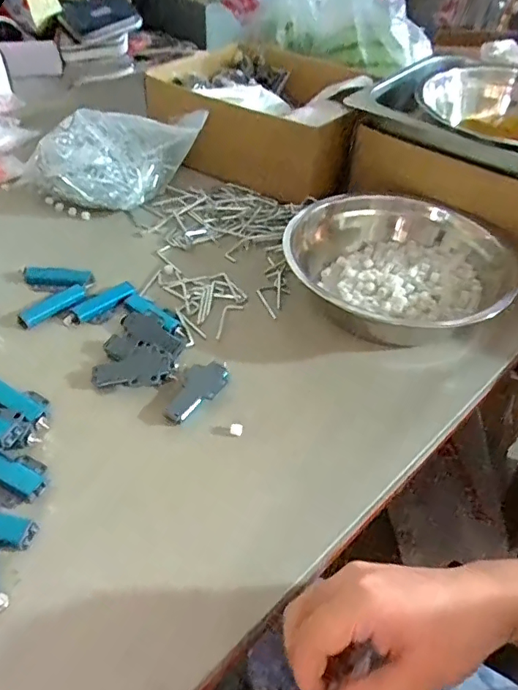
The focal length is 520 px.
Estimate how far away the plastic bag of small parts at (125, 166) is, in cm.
73.8
